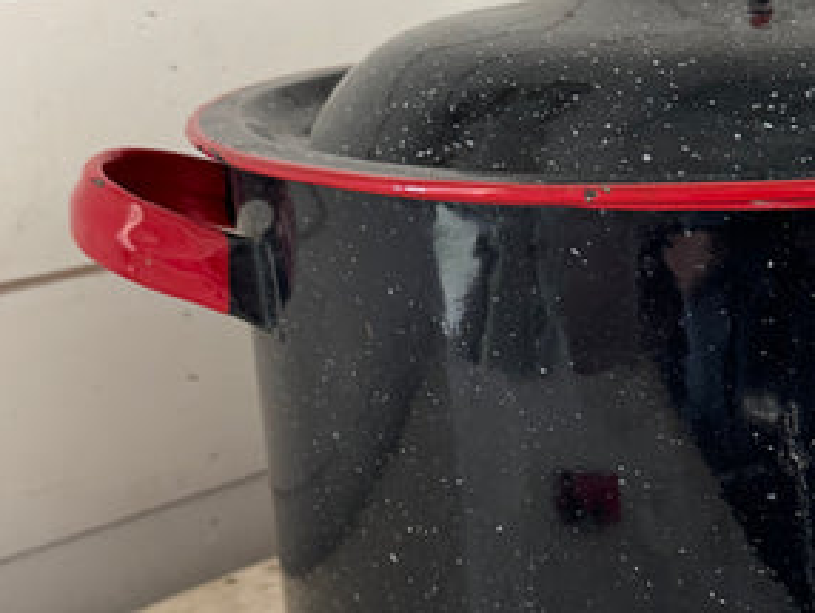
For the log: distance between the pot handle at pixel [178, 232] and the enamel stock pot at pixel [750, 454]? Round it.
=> 19 cm
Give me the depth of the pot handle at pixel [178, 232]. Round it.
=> 67 cm
